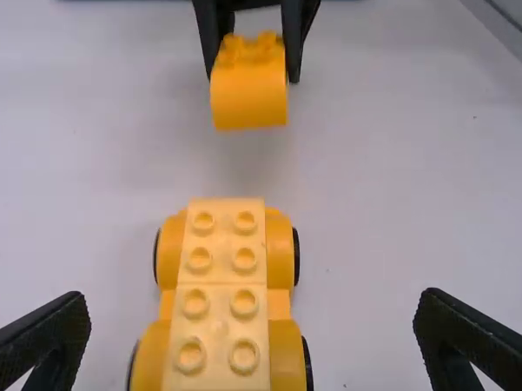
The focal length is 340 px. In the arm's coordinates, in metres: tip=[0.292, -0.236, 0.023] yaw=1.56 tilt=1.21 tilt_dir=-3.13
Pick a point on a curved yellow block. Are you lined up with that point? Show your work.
Curved yellow block: pixel (248, 73)
Going straight down, the gripper lands at: (257, 333)
Offset right in the image ≈ 0.001 m
Offset up in the image ≈ 0.094 m
Image right, in the arm's axes = (cos(yaw), sin(yaw)) = (cos(1.56), sin(1.56)) = (0.011, 1.000)
Image up, in the arm's axes = (-sin(yaw), cos(yaw)) = (-1.000, 0.011)
Move = offset right × image right + offset up × image up = 0.001 × (0.011, 1.000) + 0.094 × (-1.000, 0.011) = (-0.094, 0.002) m
New position = tip + move = (0.292, -0.236) + (-0.094, 0.002) = (0.198, -0.234) m
Length of the move = √((-0.094)² + 0.002²) = 0.094 m
Lined up (within 0.02 m)? 0.094 ≥ 0.02, so no
